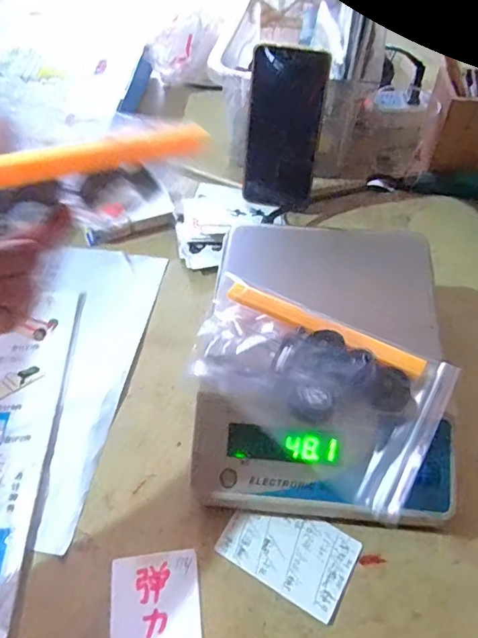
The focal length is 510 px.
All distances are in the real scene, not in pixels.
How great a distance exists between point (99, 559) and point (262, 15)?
68.4cm

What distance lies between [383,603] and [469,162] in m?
0.48

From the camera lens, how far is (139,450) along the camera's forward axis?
41.5 centimetres

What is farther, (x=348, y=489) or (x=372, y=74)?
(x=372, y=74)

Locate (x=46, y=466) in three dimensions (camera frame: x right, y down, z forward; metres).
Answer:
(-0.152, 0.116, 0.404)

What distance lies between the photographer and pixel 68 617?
34.0 cm

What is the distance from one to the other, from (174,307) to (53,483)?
0.631 feet

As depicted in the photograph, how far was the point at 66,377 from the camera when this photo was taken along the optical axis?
45.4cm

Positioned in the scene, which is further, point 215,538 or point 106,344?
point 106,344

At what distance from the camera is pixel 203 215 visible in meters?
0.57

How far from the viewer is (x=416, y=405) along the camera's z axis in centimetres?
34.9

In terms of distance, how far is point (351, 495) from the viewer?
1.160ft

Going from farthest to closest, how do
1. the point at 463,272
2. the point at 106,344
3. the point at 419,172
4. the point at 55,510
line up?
the point at 419,172 > the point at 463,272 > the point at 106,344 > the point at 55,510

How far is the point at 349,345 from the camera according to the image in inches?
14.04

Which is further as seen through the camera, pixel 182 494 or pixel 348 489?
pixel 182 494

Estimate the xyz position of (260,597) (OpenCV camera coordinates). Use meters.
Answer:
(0.015, 0.189, 0.349)

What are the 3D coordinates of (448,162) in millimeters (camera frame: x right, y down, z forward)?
(244, -183, 598)

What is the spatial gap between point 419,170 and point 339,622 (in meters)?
0.49

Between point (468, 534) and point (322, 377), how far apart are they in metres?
0.17

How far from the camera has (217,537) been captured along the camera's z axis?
0.37m

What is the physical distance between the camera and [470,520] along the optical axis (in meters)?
0.38

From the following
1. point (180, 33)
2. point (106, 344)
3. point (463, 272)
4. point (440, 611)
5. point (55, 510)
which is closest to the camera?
point (440, 611)

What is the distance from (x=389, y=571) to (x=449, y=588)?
0.131 ft
